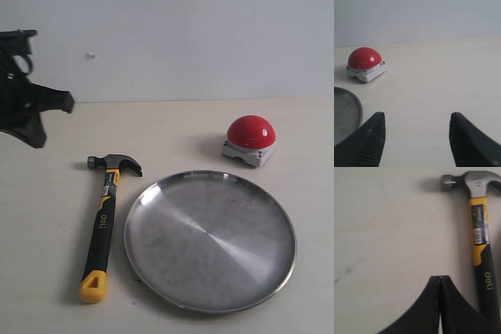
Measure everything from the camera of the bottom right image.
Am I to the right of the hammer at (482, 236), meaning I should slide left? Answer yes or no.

No

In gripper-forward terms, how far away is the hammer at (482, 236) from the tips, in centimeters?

Roughly 14.1 centimeters

